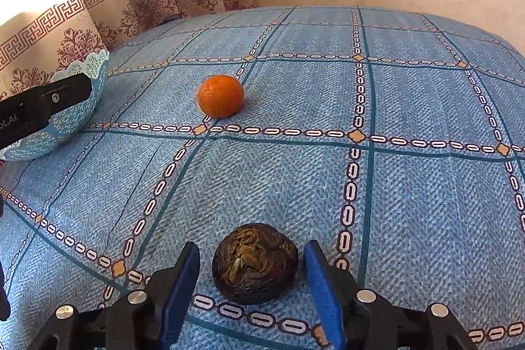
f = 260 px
A robot ignoring depth compares the image sizes of the dark brown wrinkled round fruit at <254, 263> and the orange at <222, 93>. Would it overestimate or underestimate the true size of the dark brown wrinkled round fruit at <254, 263> relative to the orange at <222, 93>? Overestimate.
If the dark brown wrinkled round fruit at <254, 263> were moved to exactly where the orange at <222, 93> is, would it look bigger in the photo? No.
